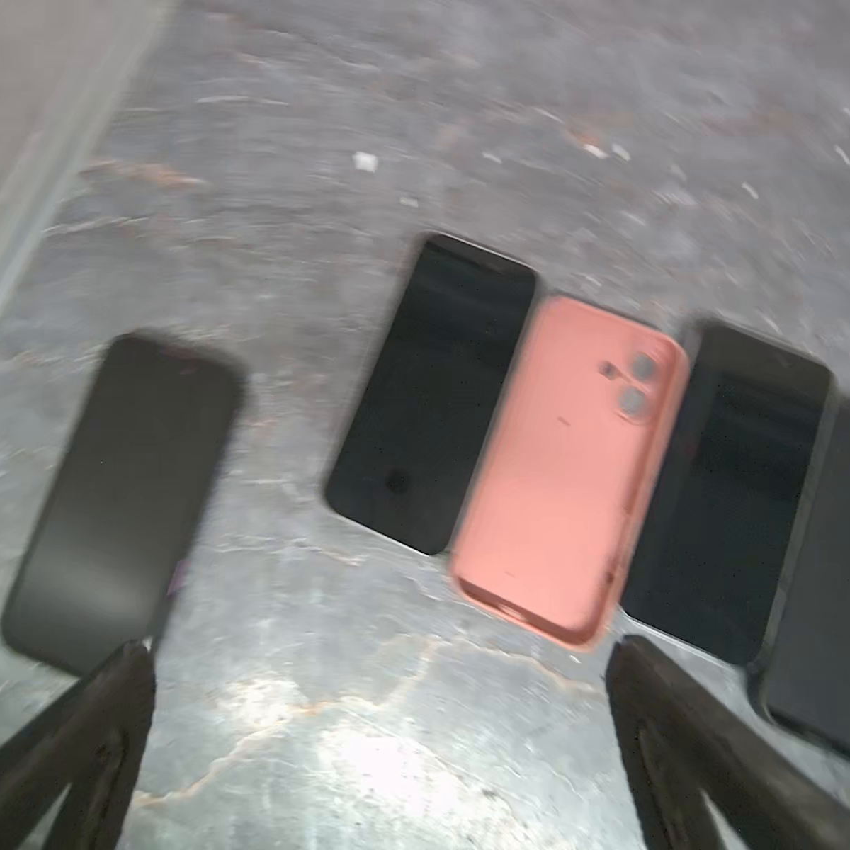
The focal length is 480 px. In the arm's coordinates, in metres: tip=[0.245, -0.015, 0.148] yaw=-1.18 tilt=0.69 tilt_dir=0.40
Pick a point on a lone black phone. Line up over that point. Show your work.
Lone black phone: at (124, 500)
Going straight down, the gripper lands at: (380, 584)
Error right in the picture ≈ -0.124 m
Error up in the picture ≈ 0.037 m
Picture right, in the arm's axes = (cos(yaw), sin(yaw)) = (cos(-1.18), sin(-1.18)) = (0.381, -0.925)
Picture up, in the arm's axes = (-sin(yaw), cos(yaw)) = (0.925, 0.381)
Move = error right * picture right + error up * picture up = -0.124 * (0.381, -0.925) + 0.037 * (0.925, 0.381) = (-0.013, 0.129) m
New position = tip + move = (0.245, -0.015) + (-0.013, 0.129) = (0.232, 0.114) m
Length of the move = sqrt((-0.013)^2 + 0.129^2) = 0.130 m
Lined up before the move (within 0.02 m)? 0.130 >= 0.02, so no
